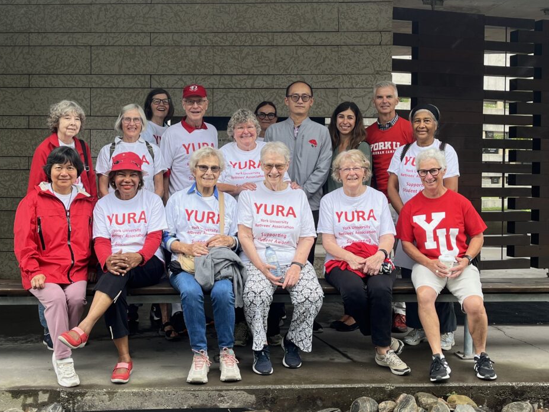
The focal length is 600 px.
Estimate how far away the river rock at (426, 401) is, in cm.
320.9
